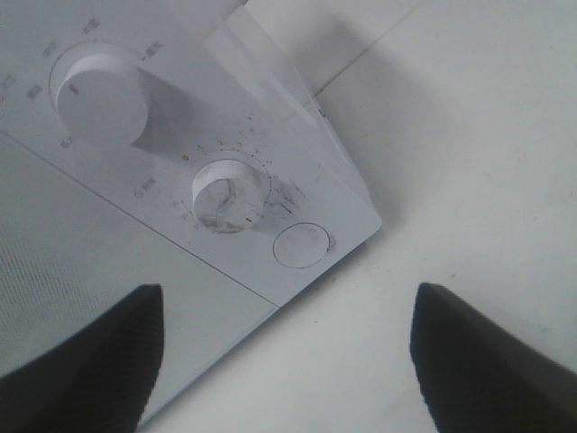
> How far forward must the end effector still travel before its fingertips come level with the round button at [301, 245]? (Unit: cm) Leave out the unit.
14.5
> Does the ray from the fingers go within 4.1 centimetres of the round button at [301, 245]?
no
